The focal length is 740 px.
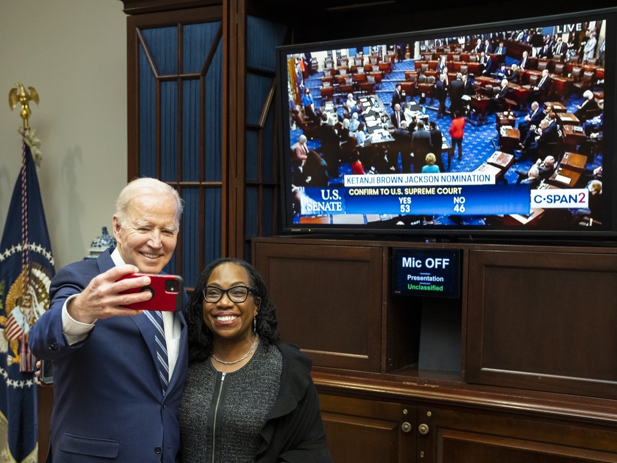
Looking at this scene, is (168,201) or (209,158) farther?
(209,158)

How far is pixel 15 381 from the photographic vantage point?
3957 millimetres

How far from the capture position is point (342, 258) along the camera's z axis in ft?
9.52

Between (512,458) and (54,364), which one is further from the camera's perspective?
(512,458)

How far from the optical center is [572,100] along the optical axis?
2.58 meters

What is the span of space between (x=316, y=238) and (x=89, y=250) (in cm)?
152

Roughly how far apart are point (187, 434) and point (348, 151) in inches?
56.7

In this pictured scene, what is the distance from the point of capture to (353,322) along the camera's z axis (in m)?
2.91

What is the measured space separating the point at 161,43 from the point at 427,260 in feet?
5.08

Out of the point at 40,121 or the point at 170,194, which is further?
the point at 40,121

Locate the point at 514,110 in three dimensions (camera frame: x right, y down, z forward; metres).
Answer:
(0.74, -0.43, 2.67)

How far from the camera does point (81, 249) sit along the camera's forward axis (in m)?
4.15

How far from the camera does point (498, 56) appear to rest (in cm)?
269

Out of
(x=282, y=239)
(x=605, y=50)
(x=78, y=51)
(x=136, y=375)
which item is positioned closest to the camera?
(x=136, y=375)

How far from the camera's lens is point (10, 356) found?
13.0 feet

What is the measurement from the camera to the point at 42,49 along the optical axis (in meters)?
4.21

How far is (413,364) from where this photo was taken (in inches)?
120

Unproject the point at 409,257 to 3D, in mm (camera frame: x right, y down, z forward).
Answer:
(381, 99, 2798)

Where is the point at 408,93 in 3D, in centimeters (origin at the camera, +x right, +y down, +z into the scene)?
(38, -53, 285)

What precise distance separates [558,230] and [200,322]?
4.43 feet

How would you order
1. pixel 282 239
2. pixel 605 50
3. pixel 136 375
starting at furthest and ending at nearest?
pixel 282 239
pixel 605 50
pixel 136 375

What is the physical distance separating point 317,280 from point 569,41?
127 cm

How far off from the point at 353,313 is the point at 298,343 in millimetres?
274
